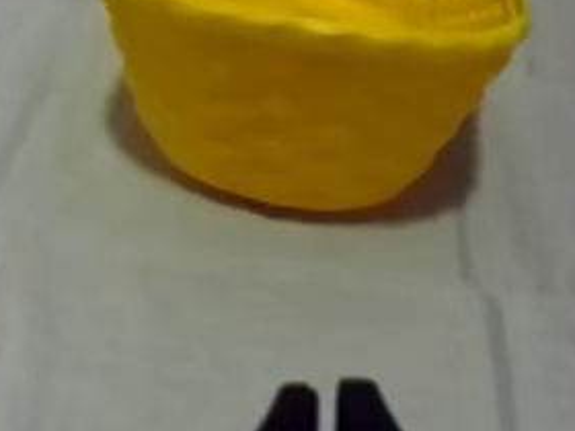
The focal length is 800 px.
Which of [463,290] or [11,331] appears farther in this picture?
[463,290]

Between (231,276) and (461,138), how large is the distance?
15.7cm

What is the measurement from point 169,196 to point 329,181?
7.4cm

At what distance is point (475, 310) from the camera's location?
33.4 cm

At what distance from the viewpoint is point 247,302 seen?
0.322 metres

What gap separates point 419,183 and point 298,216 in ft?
0.219

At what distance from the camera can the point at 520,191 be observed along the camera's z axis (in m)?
0.392

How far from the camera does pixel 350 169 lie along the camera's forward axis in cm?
33.4

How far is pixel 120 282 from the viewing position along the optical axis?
321 mm

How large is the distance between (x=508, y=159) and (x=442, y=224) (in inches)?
2.72

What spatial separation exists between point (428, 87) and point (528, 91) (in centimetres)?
18.4

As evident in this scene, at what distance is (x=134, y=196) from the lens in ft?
1.164

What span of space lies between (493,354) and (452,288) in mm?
36

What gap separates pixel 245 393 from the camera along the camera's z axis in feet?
0.960

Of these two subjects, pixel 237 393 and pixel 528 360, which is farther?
pixel 528 360

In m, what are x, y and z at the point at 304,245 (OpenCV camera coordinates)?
(0.008, 0.013, 0.348)

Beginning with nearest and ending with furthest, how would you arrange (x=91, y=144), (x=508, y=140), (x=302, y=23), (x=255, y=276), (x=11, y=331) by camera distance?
(x=302, y=23), (x=11, y=331), (x=255, y=276), (x=91, y=144), (x=508, y=140)

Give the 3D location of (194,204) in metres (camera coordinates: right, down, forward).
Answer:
(-0.042, -0.005, 0.356)

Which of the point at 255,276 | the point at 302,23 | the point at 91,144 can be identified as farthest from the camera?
the point at 91,144

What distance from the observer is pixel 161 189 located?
360 mm

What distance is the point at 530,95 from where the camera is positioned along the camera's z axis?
0.454 m

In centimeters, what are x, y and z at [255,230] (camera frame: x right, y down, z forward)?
(-1.4, 0.7, 34.9)
